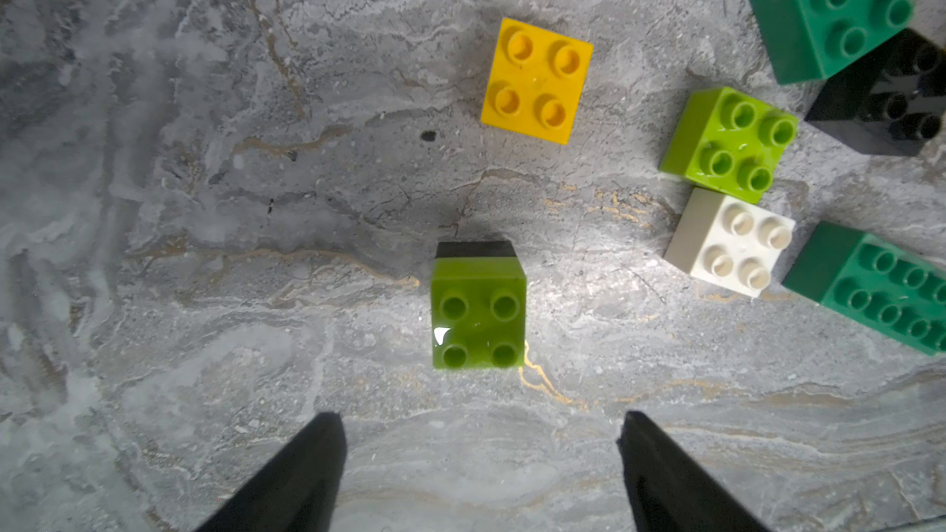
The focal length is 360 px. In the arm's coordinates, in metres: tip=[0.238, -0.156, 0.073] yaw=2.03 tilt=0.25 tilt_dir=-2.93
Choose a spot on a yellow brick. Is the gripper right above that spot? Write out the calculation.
Yellow brick: pixel (541, 62)
Going straight down, the gripper lands at: (479, 379)
Error right in the picture ≈ 0.022 m
Error up in the picture ≈ 0.096 m
Picture right, in the arm's axes = (cos(yaw), sin(yaw)) = (cos(2.03), sin(2.03)) = (-0.443, 0.896)
Picture up, in the arm's axes = (-sin(yaw), cos(yaw)) = (-0.896, -0.443)
Move = error right × picture right + error up × picture up = 0.022 × (-0.443, 0.896) + 0.096 × (-0.896, -0.443) = (-0.096, -0.023) m
New position = tip + move = (0.238, -0.156) + (-0.096, -0.023) = (0.142, -0.179) m
Distance to move = √((-0.096)² + (-0.023)²) = 0.099 m
Lined up (within 0.02 m)? 0.099 ≥ 0.02, so no
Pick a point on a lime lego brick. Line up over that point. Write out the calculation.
Lime lego brick: pixel (735, 134)
Going straight down, the gripper lands at: (479, 379)
Error right in the picture ≈ 0.094 m
Error up in the picture ≈ 0.075 m
Picture right, in the arm's axes = (cos(yaw), sin(yaw)) = (cos(2.03), sin(2.03)) = (-0.443, 0.896)
Picture up, in the arm's axes = (-sin(yaw), cos(yaw)) = (-0.896, -0.443)
Move = error right × picture right + error up × picture up = 0.094 × (-0.443, 0.896) + 0.075 × (-0.896, -0.443) = (-0.109, 0.051) m
New position = tip + move = (0.238, -0.156) + (-0.109, 0.051) = (0.129, -0.105) m
Distance to move = √((-0.109)² + 0.051²) = 0.120 m
Lined up to begin with (within 0.02 m)? 0.120 ≥ 0.02, so no
